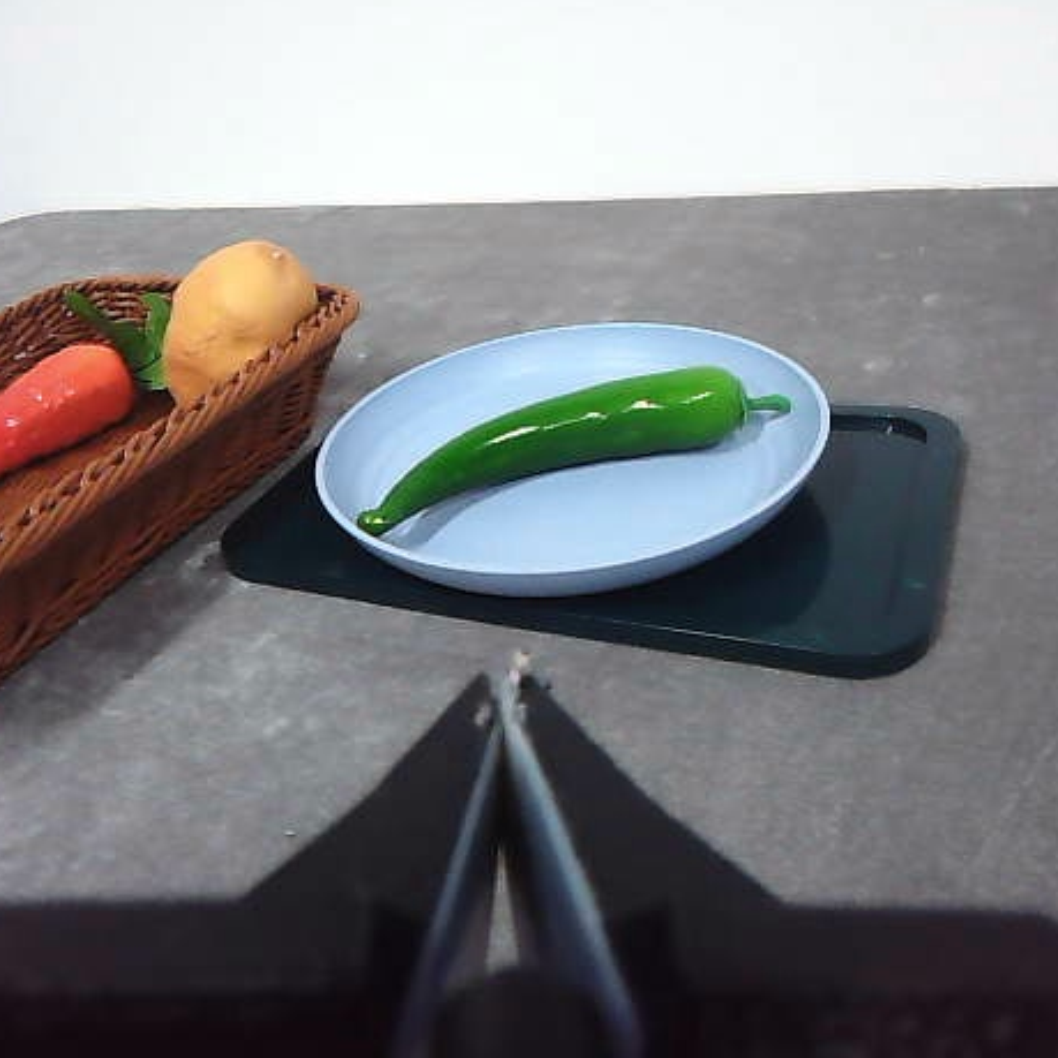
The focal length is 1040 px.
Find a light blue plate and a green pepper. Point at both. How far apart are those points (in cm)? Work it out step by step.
Light blue plate: at (605, 526), depth ≈ 38.4 cm
Green pepper: at (692, 406), depth ≈ 40.4 cm
Offset across the image ≈ 5.9 cm
Depth offset = 40.4 - 38.4 = 2.0 cm
Distance = √(offset across the image² + depth offset²) = √(5.9² + 2.0²) = 6.2 cm
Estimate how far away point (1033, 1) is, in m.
0.592
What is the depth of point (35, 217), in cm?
96.3
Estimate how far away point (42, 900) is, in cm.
28.0
